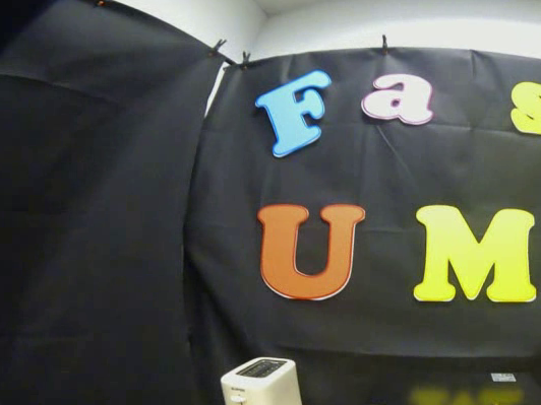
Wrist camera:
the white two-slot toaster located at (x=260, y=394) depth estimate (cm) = 54.3
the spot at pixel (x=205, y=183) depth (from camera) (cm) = 100.1
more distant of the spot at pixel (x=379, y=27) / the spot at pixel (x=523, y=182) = spot at pixel (x=379, y=27)
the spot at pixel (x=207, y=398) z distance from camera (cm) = 87.3
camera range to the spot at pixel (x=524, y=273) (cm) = 61.0
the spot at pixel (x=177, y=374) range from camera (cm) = 81.8
